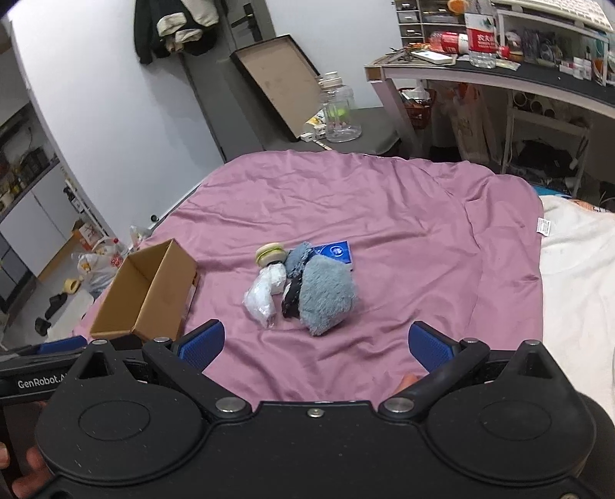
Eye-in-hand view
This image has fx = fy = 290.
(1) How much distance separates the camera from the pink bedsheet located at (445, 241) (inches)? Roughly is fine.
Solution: About 17 in.
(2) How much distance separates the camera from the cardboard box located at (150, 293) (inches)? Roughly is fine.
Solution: About 15 in.
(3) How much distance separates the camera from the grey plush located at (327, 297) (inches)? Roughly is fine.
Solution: About 13 in.
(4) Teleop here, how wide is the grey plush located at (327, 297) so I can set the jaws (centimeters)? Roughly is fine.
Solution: The grey plush located at (327, 297): about 7 cm.
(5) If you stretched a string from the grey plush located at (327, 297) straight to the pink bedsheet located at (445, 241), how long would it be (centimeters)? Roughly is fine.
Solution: Roughly 22 cm in a straight line.
